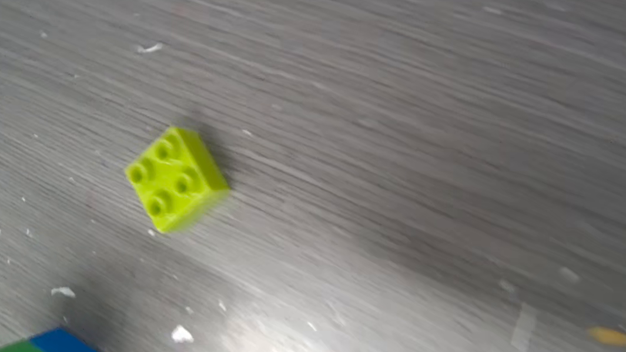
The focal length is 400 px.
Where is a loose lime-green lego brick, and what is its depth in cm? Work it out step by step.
Pixel: (176, 178)
Opposite edges: (140, 201), (212, 156)
Size in pixels = sqrt((212 - 140)**2 + (201 - 156)**2) = 85 px
Actual size ~ 3.7 cm
Distance = focal length * actual size / size in pixels = 400 * 3.7 / 85 = 17.4 cm
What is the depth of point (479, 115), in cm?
15.4
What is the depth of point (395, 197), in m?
0.165
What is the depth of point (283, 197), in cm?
18.0
